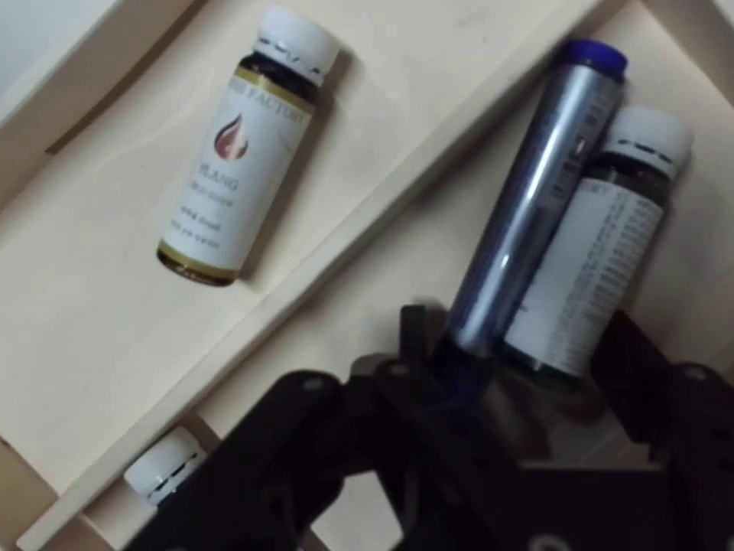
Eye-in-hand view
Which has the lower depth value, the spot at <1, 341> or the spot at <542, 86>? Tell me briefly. That's the spot at <542, 86>.
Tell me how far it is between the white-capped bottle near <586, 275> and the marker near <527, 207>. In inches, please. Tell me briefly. It comes to 1.0 inches.
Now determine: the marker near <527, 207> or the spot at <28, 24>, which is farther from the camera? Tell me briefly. The spot at <28, 24> lies farther out.
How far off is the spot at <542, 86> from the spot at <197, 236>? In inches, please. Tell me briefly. 4.3 inches
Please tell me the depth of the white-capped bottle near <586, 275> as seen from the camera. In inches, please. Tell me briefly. Estimated at 5.8 inches.
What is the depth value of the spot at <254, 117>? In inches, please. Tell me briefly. 6.2 inches from the camera.
